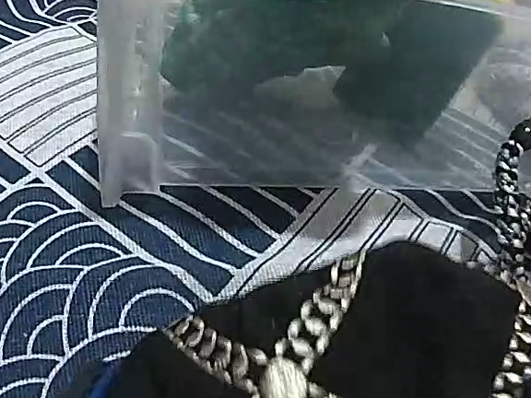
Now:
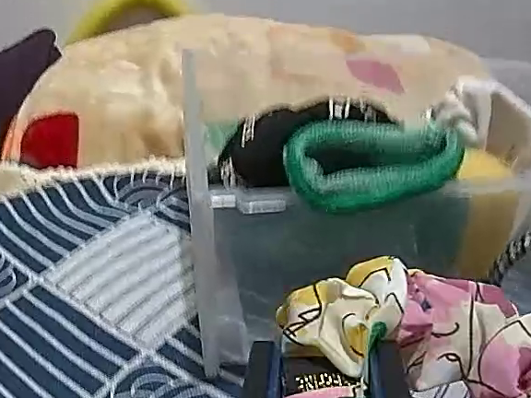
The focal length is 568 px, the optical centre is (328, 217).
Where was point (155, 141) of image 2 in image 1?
out of view
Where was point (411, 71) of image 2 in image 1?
out of view
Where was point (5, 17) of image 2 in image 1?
out of view
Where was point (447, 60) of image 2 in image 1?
out of view
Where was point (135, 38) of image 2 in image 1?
out of view
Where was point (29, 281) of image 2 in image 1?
out of view
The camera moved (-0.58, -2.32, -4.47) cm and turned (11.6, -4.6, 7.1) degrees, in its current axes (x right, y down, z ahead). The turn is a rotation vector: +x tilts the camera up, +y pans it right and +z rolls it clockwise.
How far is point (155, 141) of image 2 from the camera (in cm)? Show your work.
In image 1: out of view, so can't triangulate
Depth by eye ≈ 59.2 cm
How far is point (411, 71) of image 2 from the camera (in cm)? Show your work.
In image 1: out of view, so can't triangulate
Depth by eye ≈ 83.8 cm
